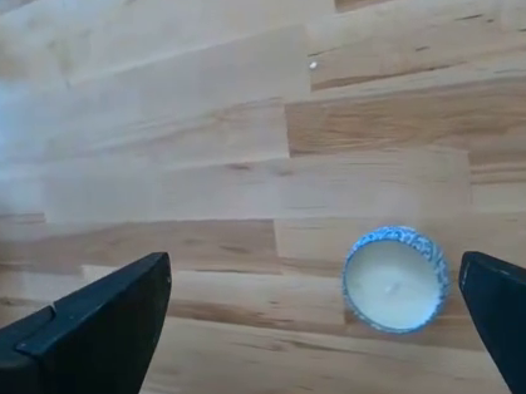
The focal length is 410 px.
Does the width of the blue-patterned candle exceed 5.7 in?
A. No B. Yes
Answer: A
